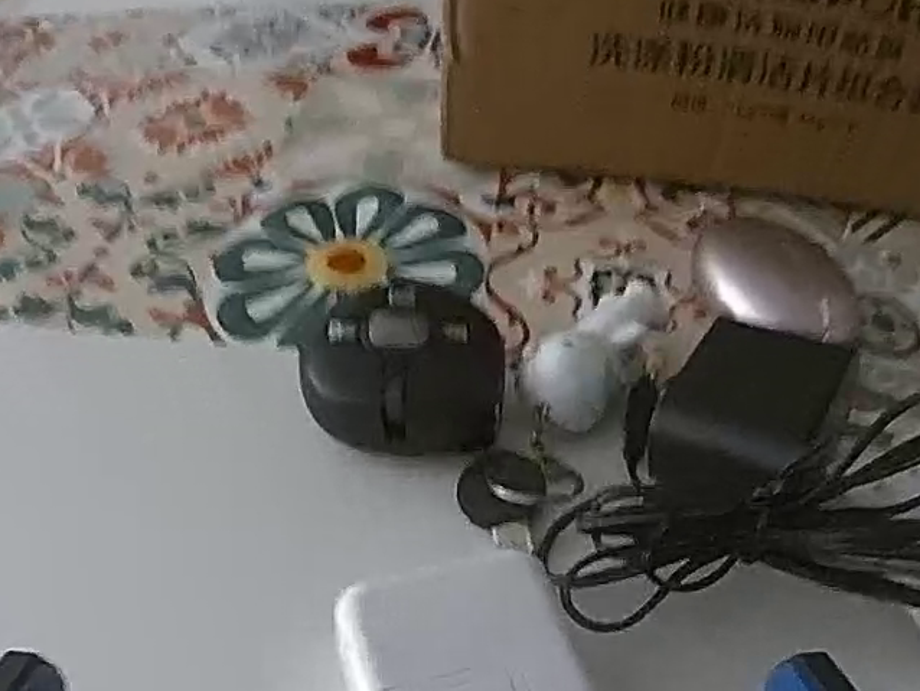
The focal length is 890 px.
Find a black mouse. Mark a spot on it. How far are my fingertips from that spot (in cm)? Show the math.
Where the fingertips would meet: at (413, 644), depth ≈ 13.1 cm
Black mouse: at (404, 380), depth ≈ 21.9 cm
Ahead = object depth − fingertip depth = 21.9 − 13.1 = 8.8 cm
Right of the fingertips ≈ -0.2 cm
Down from the fingertips ≈ -4.3 cm
Straight-line distance = √(ahead² + right² + down²) = √(8.8² + (-0.2)² + (-4.3)²) = 9.8 cm
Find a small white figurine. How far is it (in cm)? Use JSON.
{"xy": [584, 372], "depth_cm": 22.3}
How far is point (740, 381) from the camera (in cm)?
21.2
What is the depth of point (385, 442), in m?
0.221
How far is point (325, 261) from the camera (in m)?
0.293
